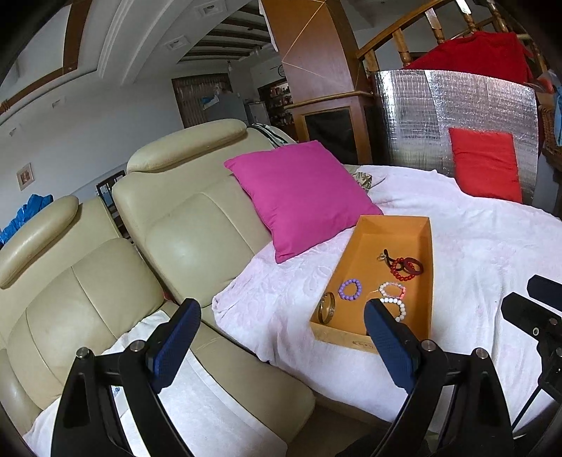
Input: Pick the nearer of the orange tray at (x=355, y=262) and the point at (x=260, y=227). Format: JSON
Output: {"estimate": "orange tray at (x=355, y=262)"}
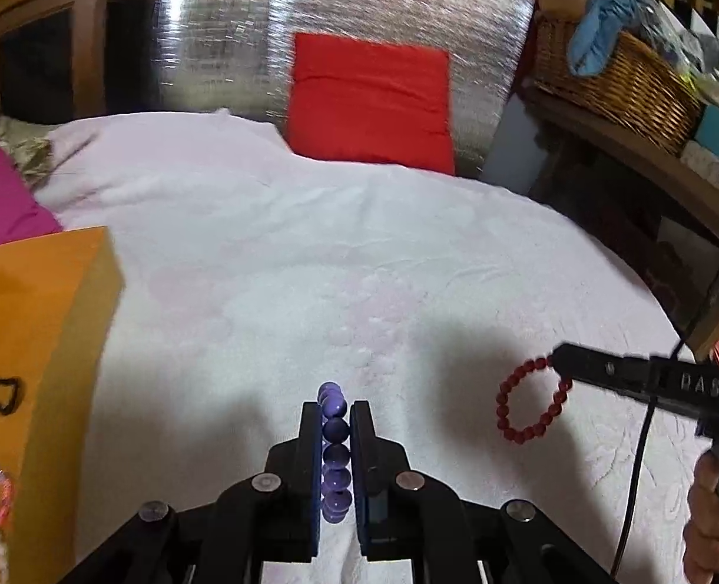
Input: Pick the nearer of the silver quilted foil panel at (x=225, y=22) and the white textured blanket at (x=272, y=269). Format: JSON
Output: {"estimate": "white textured blanket"}
